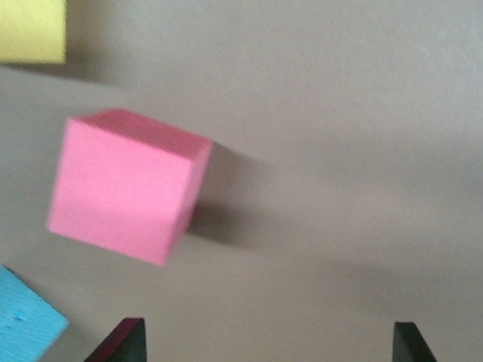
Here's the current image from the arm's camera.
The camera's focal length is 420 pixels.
Operator: If the photo is flipped horizontally, on which side of the pink cube located at (130,173) would the light-blue foam cube located at (2,326) appear: left or right? Answer in JSON.
Robot: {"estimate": "right"}
Operator: From the camera's view, to catch the light-blue foam cube located at (2,326) before it topples sideways into the pink cube located at (130,173), put the support on its right or left side? Answer in JSON.
Robot: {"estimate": "right"}
